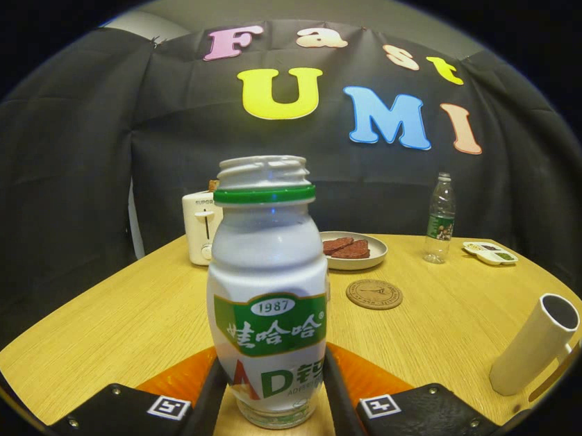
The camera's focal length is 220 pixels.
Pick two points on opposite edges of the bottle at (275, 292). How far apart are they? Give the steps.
Physical size ≈ 5.1 cm
Endpoints: (206, 292), (328, 292)
Size in pixels = 328 - 206 = 122 px
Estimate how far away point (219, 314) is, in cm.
9.0
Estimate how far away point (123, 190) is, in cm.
68.1
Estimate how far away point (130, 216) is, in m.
0.753
